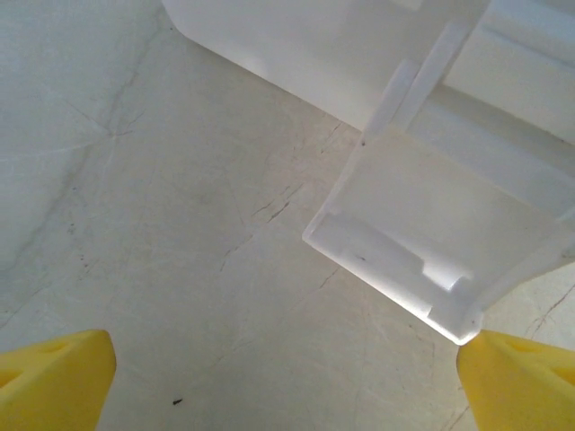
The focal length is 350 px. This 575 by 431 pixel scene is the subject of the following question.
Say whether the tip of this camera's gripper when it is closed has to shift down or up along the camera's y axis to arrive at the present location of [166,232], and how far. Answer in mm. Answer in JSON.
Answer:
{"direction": "up", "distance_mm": 30}

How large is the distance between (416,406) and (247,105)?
112 mm

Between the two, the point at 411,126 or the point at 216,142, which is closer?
the point at 411,126

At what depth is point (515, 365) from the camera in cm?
7.2

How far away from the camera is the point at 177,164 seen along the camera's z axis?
126 mm

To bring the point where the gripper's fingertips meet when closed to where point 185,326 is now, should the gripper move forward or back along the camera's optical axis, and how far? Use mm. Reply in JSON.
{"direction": "forward", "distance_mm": 18}

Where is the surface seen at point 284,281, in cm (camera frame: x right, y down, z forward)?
(0.1, 2.1, 11.2)

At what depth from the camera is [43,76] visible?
5.57 inches

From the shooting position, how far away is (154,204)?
0.123 meters

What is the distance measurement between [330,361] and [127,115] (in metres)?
0.113

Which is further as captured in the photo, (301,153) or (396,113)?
(301,153)

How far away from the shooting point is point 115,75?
0.454ft

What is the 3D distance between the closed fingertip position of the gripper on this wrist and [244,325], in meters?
0.021

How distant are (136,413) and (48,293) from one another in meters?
0.050

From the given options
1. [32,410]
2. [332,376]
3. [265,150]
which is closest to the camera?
[32,410]

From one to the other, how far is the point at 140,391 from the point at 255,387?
0.036 metres

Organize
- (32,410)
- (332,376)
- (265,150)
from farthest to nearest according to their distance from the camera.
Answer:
(265,150) > (332,376) > (32,410)

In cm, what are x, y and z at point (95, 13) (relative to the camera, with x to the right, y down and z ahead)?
(-7.9, -8.6, 14.8)

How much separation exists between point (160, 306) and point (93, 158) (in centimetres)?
6.1

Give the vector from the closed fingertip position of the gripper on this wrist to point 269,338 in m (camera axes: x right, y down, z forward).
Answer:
(-0.005, 0.002, 0.015)

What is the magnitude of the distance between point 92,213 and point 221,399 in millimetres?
76

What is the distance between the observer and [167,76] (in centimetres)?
13.6

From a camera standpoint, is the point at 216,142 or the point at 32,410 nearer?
the point at 32,410

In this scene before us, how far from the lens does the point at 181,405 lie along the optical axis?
0.105 meters

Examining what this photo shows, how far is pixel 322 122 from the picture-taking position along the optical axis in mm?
126

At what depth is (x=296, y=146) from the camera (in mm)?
124

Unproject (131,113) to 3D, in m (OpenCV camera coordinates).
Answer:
(-0.057, -0.039, 0.133)
